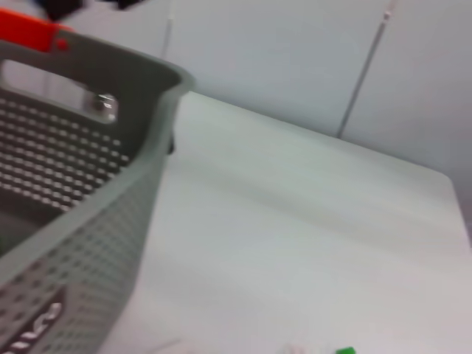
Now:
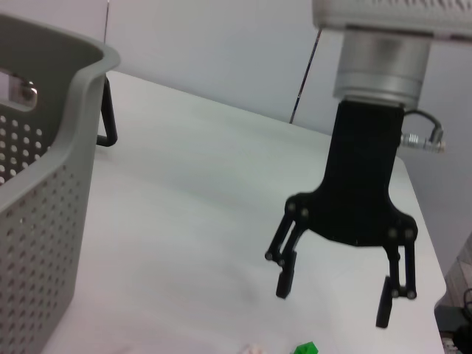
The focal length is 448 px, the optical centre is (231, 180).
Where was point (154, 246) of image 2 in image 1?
[205, 252]
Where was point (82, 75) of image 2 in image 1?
[167, 97]
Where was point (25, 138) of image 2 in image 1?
[104, 147]
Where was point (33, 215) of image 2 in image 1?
[118, 215]
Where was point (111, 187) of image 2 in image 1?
[168, 194]
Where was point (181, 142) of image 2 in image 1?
[232, 156]
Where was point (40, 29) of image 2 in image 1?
[126, 52]
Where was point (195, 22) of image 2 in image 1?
[252, 42]
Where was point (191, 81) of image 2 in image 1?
[243, 98]
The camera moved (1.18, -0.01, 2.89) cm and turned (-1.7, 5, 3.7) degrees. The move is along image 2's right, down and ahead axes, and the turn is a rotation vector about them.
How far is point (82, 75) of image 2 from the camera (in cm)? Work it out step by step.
In image 1: (167, 97)
Lens distortion: small
Without the rotation = (167, 97) rotated by (1.7, -5, -3.7) degrees = (120, 87)
Disparity in x = 120 - 82 = 38 px
Pixels from centre = 120 - 231 = -111 px
Depth = (focal length · move right - pixels from centre · move ahead) / disparity = (448 · 1.18 - (-111) · 2.89) / 38 = (528.64 - (-320.79)) / 38 = 849.43 / 38 = 22.4 cm
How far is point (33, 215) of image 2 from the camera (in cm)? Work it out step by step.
In image 1: (118, 215)
Lens distortion: small
Without the rotation = (118, 215) rotated by (1.7, -5, -3.7) degrees = (78, 211)
Disparity in x = 78 - 33 = 45 px
Pixels from centre = 78 - 231 = -153 px
Depth = (focal length · move right - pixels from centre · move ahead) / disparity = (448 · 1.18 - (-153) · 2.89) / 45 = (528.64 - (-442.17)) / 45 = 970.81 / 45 = 21.6 cm
